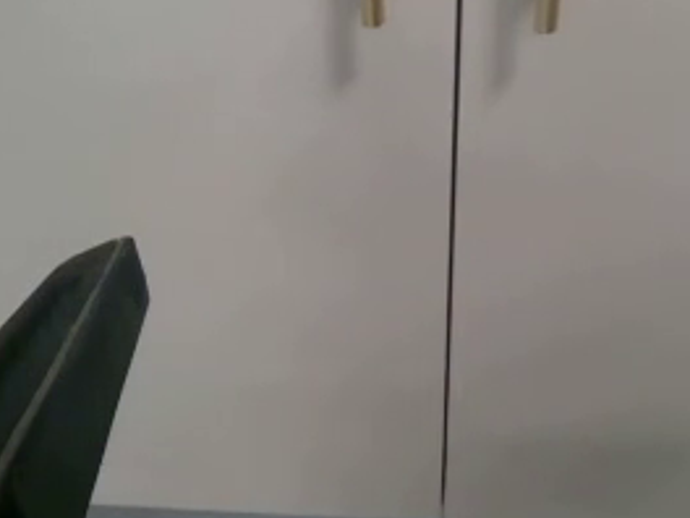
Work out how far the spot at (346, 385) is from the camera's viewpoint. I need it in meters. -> approximately 0.59 m
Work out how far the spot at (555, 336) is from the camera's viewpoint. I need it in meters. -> approximately 0.54 m
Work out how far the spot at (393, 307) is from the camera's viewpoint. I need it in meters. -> approximately 0.54 m
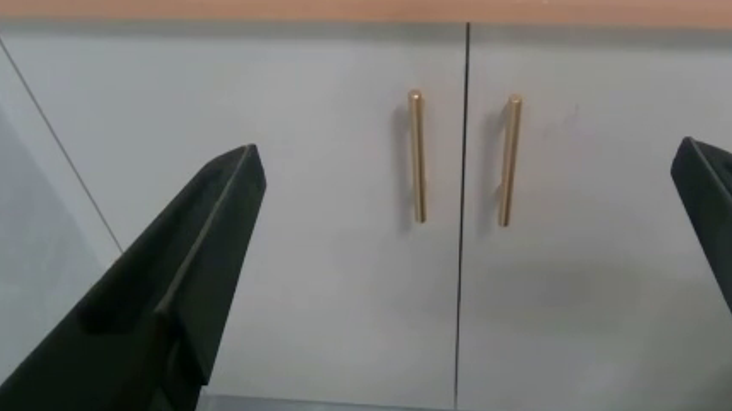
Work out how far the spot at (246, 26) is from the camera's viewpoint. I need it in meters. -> approximately 0.42 m
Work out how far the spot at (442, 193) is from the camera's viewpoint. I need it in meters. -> approximately 0.52 m
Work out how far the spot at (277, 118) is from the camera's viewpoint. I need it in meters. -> approximately 0.48 m
